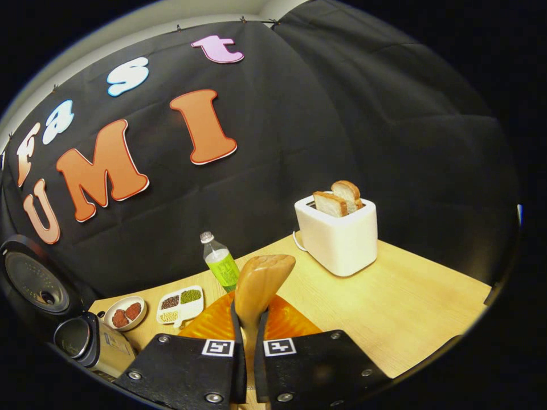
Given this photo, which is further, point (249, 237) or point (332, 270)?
point (249, 237)

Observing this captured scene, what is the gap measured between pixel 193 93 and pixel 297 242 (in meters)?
0.702

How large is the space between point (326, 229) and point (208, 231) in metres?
0.423

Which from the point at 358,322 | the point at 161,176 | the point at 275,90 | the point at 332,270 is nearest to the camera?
the point at 358,322

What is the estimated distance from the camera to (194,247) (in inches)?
23.52

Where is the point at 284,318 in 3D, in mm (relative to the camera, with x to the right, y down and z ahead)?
(10, 79, 93)

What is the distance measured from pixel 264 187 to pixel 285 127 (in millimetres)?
270

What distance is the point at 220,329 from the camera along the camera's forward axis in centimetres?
7.5

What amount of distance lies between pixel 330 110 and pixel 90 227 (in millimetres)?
1134

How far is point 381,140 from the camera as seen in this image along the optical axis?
57.4cm

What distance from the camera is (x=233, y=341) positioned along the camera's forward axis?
0.062 meters

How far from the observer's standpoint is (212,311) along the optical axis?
0.094m

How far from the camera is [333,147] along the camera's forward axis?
714 mm

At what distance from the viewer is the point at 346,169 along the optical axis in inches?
29.81

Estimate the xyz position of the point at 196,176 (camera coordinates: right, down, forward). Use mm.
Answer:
(-250, -110, 556)

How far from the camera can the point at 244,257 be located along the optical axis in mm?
642

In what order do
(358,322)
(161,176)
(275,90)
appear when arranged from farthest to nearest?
(275,90), (161,176), (358,322)

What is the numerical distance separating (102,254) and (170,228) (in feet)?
1.169

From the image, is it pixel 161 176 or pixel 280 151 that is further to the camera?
pixel 280 151

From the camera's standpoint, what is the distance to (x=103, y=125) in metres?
0.369

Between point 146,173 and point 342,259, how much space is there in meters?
0.629

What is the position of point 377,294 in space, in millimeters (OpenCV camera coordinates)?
(220, 200, 284)

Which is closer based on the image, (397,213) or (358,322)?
(358,322)
